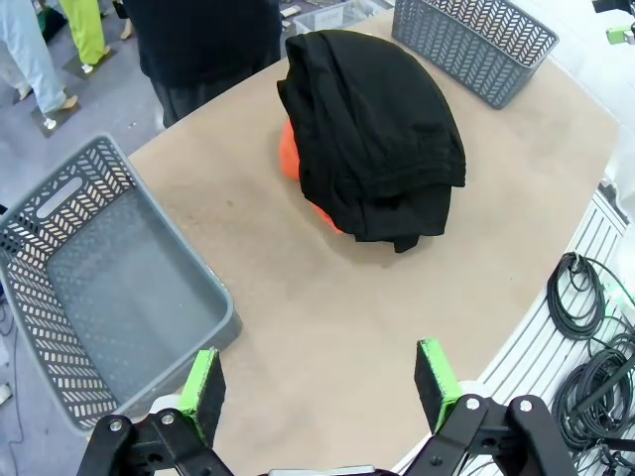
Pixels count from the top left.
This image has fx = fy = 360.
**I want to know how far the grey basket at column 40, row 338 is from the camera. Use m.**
Somewhere near 0.31 meters.

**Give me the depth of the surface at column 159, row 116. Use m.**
Its depth is about 1.65 meters.

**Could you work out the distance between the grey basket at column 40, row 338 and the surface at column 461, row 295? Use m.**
0.54 meters

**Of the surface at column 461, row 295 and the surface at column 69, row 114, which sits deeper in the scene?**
That would be the surface at column 69, row 114.

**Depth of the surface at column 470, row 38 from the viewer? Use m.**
Depth: 0.51 meters.

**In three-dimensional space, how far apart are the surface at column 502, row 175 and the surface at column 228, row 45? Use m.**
Estimated: 0.61 meters.

